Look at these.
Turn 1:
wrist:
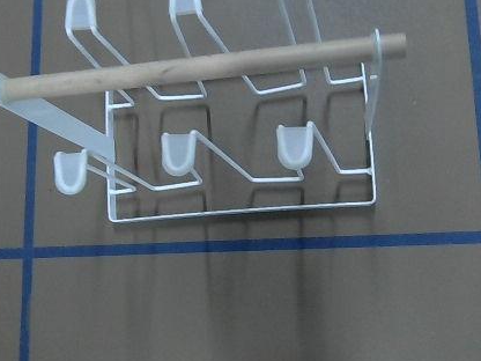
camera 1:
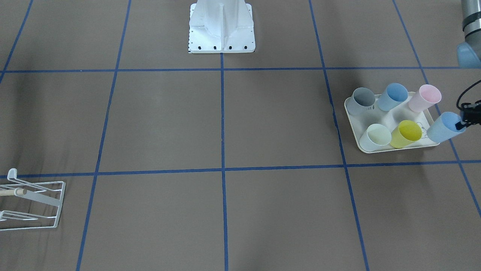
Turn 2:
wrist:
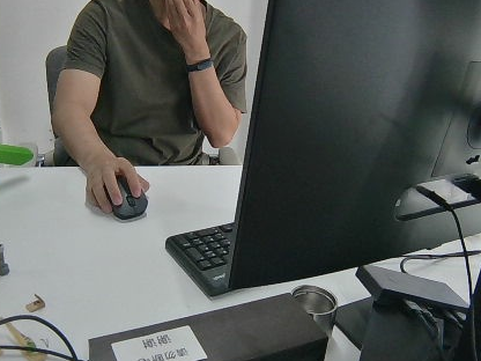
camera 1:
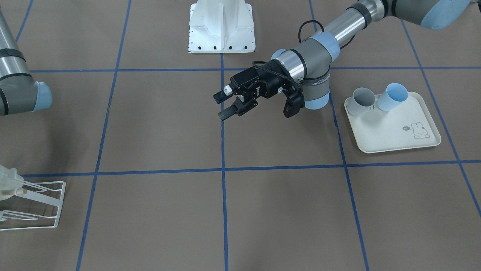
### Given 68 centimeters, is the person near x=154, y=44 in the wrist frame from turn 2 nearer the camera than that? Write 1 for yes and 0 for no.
0

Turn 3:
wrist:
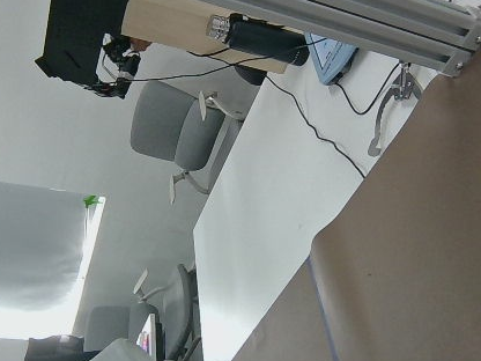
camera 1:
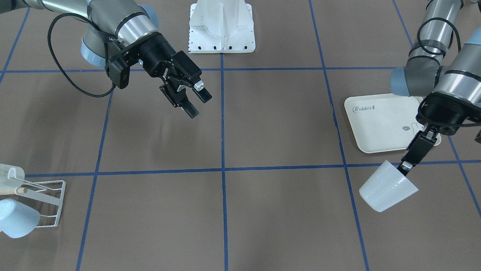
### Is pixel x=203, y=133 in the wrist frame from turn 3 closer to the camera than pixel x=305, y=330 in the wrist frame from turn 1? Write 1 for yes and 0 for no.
0

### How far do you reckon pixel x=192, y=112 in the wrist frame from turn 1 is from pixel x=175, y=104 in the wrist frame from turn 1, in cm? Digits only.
1.8

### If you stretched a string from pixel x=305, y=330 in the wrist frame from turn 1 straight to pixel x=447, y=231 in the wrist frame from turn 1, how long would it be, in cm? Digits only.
13.7

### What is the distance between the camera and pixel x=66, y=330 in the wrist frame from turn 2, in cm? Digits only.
61.8

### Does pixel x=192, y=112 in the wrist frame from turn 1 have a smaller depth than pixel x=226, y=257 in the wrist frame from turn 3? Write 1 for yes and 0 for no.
1

